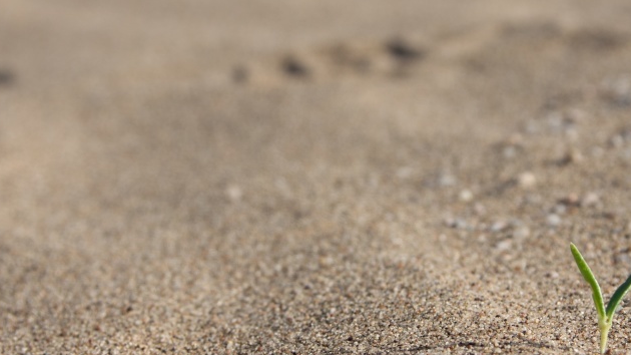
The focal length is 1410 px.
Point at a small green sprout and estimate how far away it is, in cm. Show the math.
Position in the image: (599, 294)
Endpoints: (573, 245), (604, 352)
Apparent span = √((604 - 573)² + (352 - 245)²) = 111 px
True span ≈ 4.0 cm
Depth = focal length × true span / apparent span = 1410 × 4.0 / 111 = 50.8 cm
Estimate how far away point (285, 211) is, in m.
0.646
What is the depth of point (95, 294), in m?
0.595
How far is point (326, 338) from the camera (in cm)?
54.6
